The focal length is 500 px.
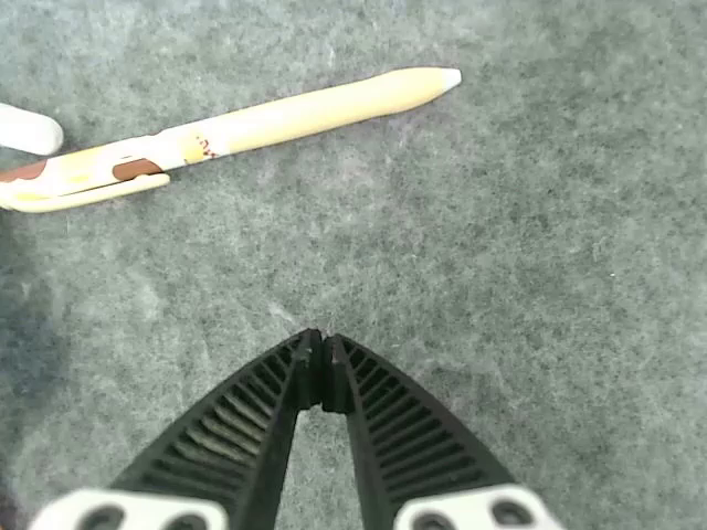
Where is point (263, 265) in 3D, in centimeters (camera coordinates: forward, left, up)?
(14.3, 2.9, 0.0)

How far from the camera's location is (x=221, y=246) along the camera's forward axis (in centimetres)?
14.4

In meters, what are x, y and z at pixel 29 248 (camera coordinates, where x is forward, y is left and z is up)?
(0.145, 0.097, 0.005)

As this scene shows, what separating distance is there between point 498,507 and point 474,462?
0.013 m

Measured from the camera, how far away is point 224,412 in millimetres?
99

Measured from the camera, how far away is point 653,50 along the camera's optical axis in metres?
0.152

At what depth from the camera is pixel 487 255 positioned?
14.2cm

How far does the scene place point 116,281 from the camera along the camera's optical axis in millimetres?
143

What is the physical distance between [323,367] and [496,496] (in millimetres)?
60

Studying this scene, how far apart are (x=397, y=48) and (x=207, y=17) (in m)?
0.060

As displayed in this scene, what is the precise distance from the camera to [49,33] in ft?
0.513

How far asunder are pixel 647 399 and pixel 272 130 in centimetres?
12.8

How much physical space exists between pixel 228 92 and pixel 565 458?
0.467 ft

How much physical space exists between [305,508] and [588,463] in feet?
0.249

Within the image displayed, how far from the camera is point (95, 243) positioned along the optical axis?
0.145 metres

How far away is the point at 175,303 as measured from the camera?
5.56 inches

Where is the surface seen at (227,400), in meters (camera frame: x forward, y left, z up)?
(0.102, 0.028, -0.028)

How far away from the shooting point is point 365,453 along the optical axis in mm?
90
